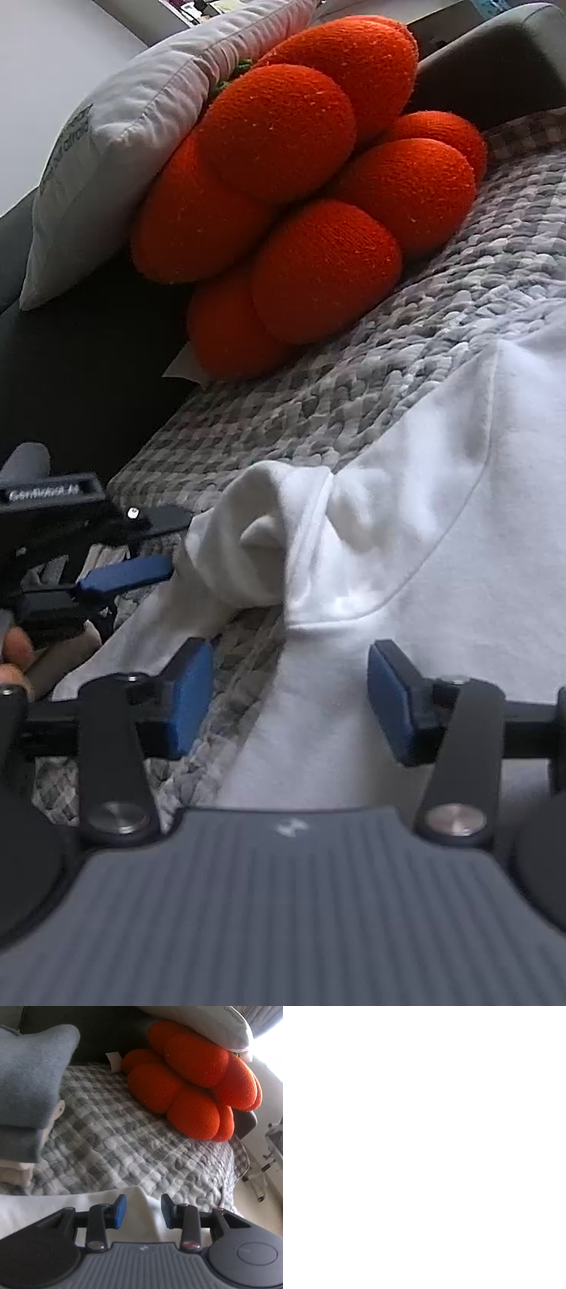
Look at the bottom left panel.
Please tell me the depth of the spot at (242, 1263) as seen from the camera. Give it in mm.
44 millimeters from the camera.
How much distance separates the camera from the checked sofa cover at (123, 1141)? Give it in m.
Depth: 0.245 meters.
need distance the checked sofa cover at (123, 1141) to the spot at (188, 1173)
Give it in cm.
Around 12.3 centimeters, point to point.
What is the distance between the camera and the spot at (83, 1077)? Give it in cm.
Around 29.7 centimeters.
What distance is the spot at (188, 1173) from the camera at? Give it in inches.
It's roughly 10.6 inches from the lens.
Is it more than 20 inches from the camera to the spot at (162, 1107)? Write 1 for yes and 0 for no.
0
